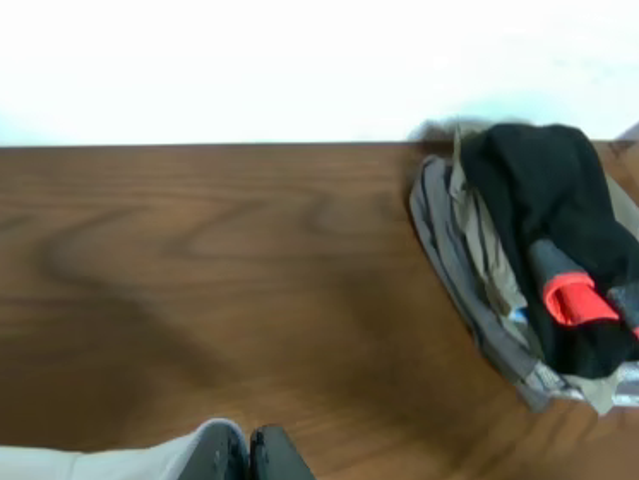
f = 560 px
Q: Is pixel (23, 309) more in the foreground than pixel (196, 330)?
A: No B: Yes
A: B
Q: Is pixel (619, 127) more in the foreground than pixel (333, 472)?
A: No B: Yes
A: A
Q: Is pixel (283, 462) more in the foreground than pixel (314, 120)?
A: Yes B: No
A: A
